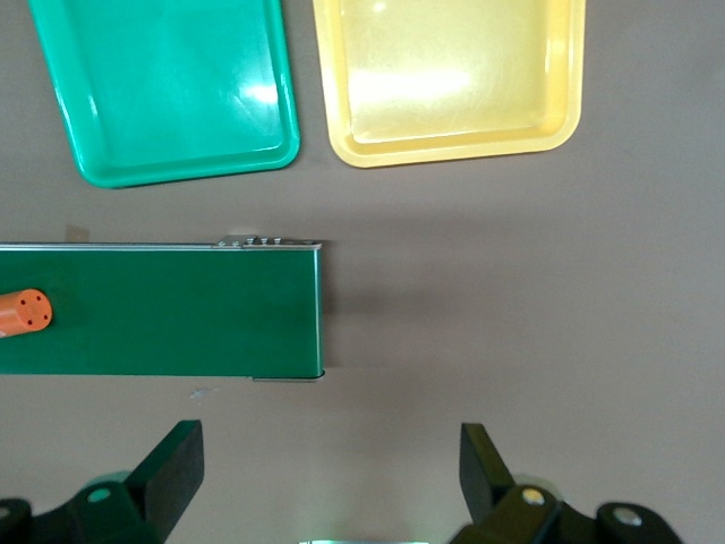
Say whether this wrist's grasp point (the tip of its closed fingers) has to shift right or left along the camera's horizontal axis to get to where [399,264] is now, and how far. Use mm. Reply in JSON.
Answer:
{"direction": "right", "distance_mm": 52}

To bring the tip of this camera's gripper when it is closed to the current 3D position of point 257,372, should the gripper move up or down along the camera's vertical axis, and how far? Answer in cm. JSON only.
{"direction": "down", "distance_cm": 5.3}

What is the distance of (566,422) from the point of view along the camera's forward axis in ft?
1.934

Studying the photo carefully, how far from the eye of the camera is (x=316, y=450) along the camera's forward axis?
2.006ft

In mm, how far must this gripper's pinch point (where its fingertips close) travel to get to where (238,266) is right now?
334

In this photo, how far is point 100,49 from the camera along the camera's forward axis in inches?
18.52

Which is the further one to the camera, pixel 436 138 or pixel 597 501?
pixel 597 501

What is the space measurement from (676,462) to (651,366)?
0.161 metres

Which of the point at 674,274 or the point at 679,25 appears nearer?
the point at 679,25

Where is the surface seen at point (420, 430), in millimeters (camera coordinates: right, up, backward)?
(76, -214, -599)

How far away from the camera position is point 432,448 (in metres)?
0.607

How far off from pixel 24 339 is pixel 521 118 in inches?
24.10

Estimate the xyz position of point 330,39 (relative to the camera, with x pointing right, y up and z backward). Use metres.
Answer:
(-0.035, 0.236, -0.438)

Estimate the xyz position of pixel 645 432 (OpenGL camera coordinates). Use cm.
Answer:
(38.1, -21.6, -59.1)

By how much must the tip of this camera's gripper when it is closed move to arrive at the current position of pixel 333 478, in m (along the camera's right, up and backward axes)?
(-0.035, -0.234, -0.461)

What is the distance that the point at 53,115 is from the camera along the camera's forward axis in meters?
0.491

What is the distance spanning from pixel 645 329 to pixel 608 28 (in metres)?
0.354

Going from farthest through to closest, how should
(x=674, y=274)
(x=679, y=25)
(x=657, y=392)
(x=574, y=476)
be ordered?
1. (x=574, y=476)
2. (x=657, y=392)
3. (x=674, y=274)
4. (x=679, y=25)

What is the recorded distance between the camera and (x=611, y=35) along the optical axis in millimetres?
456

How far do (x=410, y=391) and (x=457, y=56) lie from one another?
407 millimetres

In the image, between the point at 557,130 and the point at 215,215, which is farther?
the point at 215,215

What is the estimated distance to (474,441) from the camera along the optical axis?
0.133m

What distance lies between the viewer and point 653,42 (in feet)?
1.499

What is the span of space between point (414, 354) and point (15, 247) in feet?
1.541

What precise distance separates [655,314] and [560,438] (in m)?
0.206

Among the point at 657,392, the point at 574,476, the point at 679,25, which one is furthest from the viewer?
the point at 574,476

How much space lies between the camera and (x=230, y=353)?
19.45 inches
